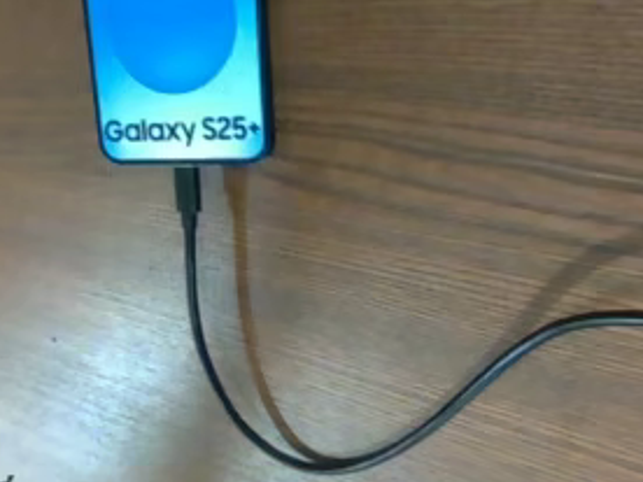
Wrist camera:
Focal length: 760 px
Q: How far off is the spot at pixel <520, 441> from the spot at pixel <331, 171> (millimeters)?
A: 117 millimeters
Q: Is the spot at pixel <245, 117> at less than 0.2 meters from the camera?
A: no
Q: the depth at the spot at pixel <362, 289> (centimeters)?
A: 28.5 centimeters
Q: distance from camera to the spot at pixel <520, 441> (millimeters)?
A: 263 millimeters
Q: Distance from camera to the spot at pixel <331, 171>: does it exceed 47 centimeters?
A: no
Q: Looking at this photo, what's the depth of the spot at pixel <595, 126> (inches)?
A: 8.9 inches
